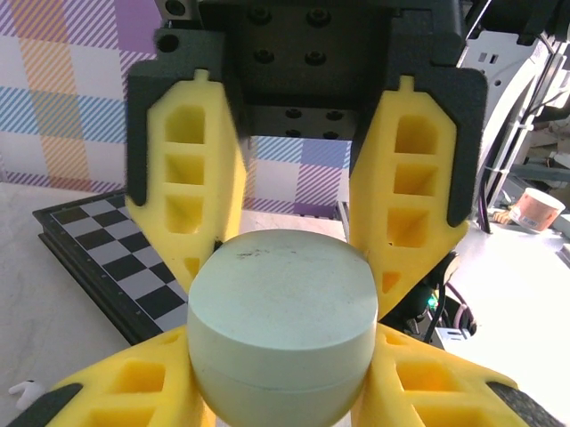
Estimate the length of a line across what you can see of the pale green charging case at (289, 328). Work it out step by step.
Physical size ≈ 3.7 cm
Endpoints: (186, 328), (375, 328)
Size in pixels = 375 - 186 = 189 px
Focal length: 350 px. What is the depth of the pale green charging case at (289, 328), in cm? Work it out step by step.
Depth = focal length * physical size / size in pixels = 350 * 3.7 / 189 = 6.9 cm
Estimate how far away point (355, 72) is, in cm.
11.3
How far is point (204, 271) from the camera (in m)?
0.08
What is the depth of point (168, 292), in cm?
39.9
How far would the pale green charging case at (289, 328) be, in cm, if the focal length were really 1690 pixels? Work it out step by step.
Depth = focal length * physical size / size in pixels = 1690 * 3.7 / 189 = 33.1 cm
